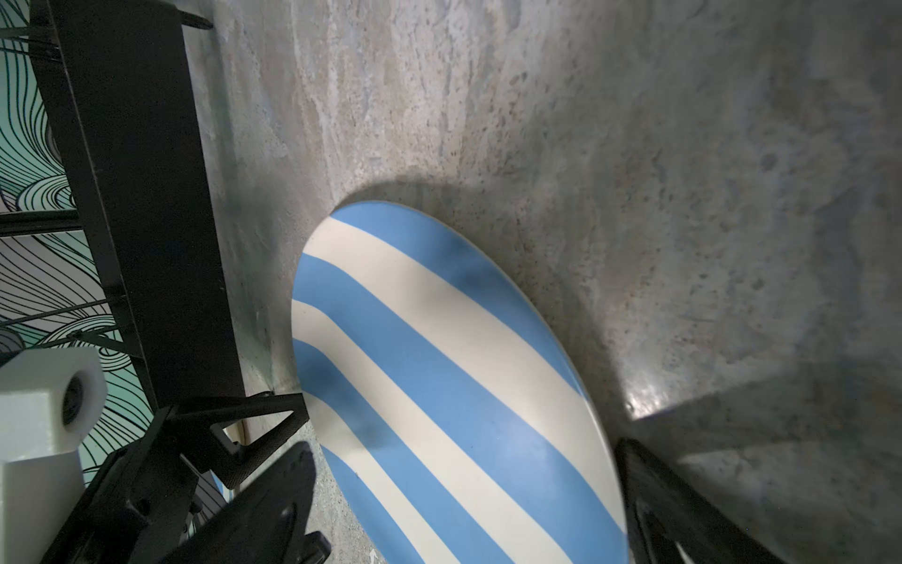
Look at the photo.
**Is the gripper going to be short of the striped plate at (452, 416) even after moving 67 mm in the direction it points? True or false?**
False.

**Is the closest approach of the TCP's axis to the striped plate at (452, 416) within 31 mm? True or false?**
True.

